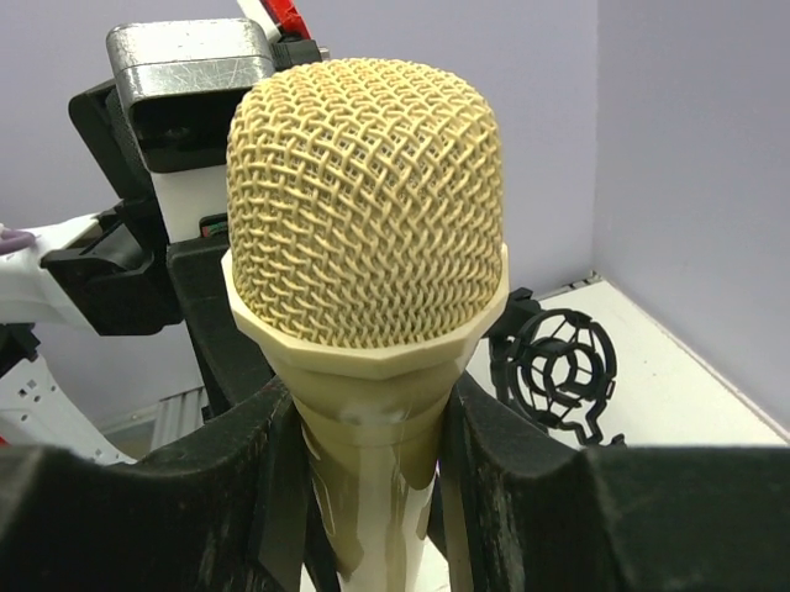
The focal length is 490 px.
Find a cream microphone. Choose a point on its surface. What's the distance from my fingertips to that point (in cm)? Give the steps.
Where the fingertips would meet: at (378, 362), depth ≈ 14.9 cm
Cream microphone: at (365, 259), depth ≈ 7.4 cm
Ahead = object depth - fingertip depth = 7.4 - 14.9 = -7.5 cm
Right of the fingertips ≈ 0.1 cm
Down from the fingertips ≈ -2.6 cm
Total distance = sqrt(ahead^2 + right^2 + down^2) = sqrt((-7.5)^2 + 0.1^2 + (-2.6)^2) = 7.9 cm
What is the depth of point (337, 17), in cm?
61.1
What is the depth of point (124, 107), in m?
0.128
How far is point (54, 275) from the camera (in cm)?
25.8
